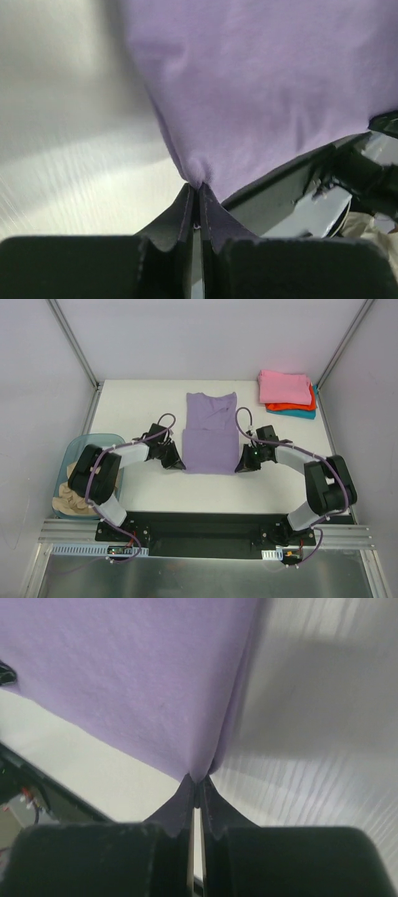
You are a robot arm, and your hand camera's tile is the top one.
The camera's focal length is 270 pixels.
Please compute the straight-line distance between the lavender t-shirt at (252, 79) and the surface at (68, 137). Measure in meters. 0.133
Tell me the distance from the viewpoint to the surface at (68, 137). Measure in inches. 5.6
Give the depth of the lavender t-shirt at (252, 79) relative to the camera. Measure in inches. 7.9
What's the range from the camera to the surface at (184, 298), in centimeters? 6.6
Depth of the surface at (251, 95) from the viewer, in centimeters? 20.8
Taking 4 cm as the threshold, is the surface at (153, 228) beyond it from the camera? yes
